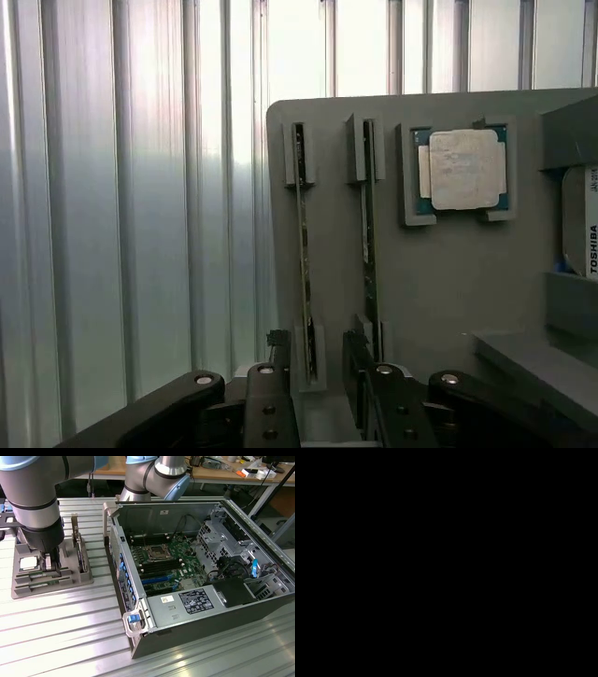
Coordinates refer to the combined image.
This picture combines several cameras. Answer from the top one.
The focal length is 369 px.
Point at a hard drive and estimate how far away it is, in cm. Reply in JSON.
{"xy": [585, 219], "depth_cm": 19.2}
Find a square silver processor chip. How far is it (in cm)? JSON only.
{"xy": [463, 168], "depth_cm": 19.9}
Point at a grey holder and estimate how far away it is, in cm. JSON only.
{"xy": [448, 288], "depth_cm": 21.5}
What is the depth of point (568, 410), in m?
0.149
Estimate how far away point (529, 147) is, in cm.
21.3
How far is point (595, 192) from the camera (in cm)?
18.5
